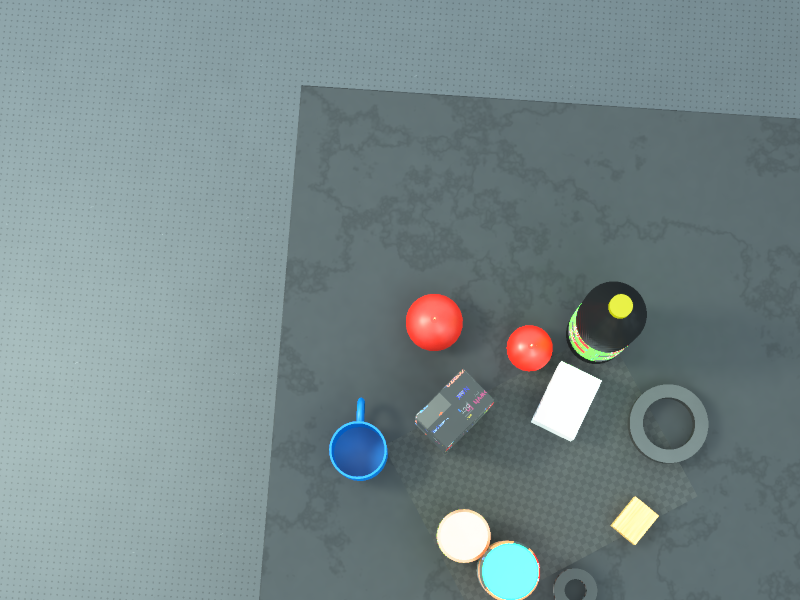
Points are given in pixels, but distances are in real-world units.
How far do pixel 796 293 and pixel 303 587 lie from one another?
847 millimetres

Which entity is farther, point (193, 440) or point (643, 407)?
point (193, 440)

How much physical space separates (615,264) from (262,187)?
87.7cm

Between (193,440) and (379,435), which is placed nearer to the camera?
(379,435)

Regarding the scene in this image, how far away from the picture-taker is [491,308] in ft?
8.10

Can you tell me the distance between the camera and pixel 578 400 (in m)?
2.39

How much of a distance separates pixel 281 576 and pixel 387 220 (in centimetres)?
54.8

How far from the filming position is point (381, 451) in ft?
8.00

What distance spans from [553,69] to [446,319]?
911 millimetres

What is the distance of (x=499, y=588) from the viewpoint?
2282mm

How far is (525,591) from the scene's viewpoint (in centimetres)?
228.1

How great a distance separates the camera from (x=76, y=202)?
122.68 inches

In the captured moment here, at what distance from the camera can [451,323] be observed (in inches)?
94.33

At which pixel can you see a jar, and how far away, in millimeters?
(508, 570), 2286 millimeters

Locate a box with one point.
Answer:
[453,411]

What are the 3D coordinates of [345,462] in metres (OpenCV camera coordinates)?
(-0.080, 0.238, 2.435)

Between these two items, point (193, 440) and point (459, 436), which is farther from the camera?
point (193, 440)

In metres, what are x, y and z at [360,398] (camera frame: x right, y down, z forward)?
(-0.057, 0.142, 2.393)

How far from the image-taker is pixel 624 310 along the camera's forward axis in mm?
2154
